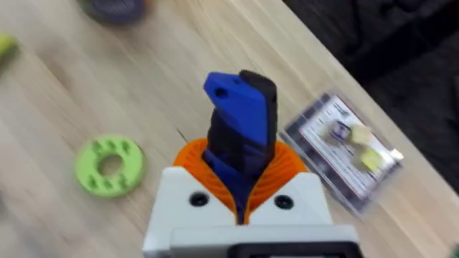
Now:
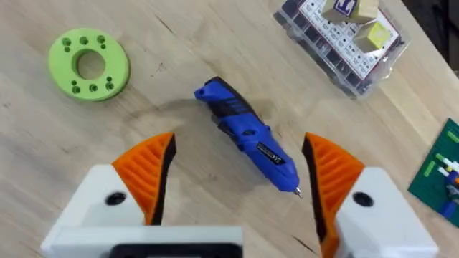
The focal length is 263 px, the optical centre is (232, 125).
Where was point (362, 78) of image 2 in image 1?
[360, 196]
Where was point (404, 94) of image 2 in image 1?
[407, 215]
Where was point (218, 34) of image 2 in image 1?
hidden
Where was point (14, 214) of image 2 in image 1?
out of view
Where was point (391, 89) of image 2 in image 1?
[393, 209]
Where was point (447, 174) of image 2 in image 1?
out of view
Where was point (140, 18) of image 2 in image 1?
[162, 129]
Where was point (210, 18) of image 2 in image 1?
hidden
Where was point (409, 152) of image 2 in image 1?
out of view
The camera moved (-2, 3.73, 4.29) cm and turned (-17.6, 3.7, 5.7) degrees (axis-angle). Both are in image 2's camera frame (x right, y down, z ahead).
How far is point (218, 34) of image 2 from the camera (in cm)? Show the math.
In image 1: hidden, so can't triangulate
Estimated depth ≈ 38.5 cm
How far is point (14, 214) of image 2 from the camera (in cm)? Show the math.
In image 1: out of view, so can't triangulate
Estimated depth ≈ 32.9 cm
